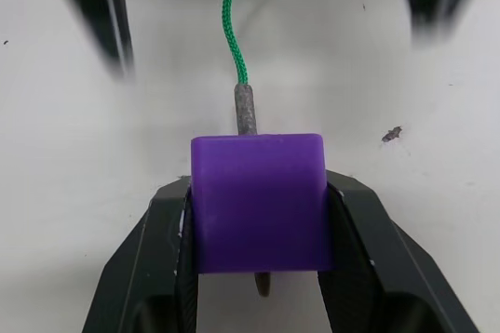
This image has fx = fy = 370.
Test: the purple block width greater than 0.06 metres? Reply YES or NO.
NO
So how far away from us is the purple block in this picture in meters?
0.076 metres
